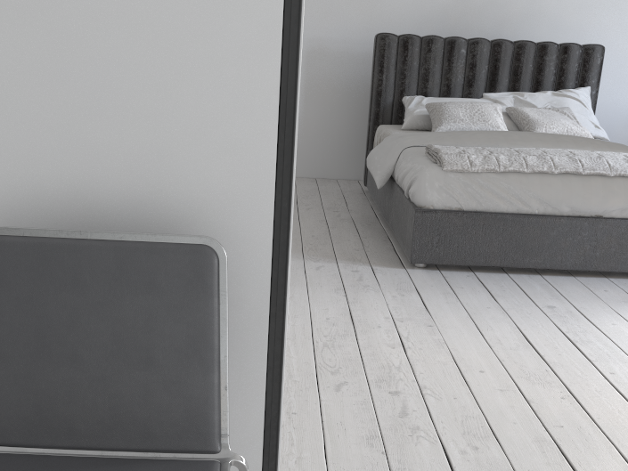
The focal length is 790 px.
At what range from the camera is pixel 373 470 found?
2.13 m

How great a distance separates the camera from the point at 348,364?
282 cm

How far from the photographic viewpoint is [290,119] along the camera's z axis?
1599 mm

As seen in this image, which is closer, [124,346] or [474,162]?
[124,346]

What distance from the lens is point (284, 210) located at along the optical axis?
5.39ft

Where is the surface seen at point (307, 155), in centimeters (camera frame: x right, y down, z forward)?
(-5, -65, 642)

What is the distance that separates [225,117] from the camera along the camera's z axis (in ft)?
4.51

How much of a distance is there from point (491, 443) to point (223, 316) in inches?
51.2

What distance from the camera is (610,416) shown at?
255 centimetres

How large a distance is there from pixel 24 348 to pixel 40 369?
4 centimetres

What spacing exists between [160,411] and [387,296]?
236 cm

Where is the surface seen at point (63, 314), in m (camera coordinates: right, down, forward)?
(-0.42, 0.13, 1.30)

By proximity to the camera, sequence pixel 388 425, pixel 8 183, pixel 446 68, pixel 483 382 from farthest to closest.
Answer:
pixel 446 68 > pixel 483 382 > pixel 388 425 > pixel 8 183

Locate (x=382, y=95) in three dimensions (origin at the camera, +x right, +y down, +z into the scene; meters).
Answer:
(0.50, -1.02, 5.82)

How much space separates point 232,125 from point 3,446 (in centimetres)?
67

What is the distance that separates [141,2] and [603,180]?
3.17 meters

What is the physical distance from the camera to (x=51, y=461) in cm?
126

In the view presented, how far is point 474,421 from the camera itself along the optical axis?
96.5 inches

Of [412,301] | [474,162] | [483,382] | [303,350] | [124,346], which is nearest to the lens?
[124,346]

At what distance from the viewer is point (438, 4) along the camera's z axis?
20.3 ft

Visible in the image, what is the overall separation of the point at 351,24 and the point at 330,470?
4.67 meters

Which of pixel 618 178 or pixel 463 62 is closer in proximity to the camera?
pixel 618 178

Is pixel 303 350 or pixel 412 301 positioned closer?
pixel 303 350
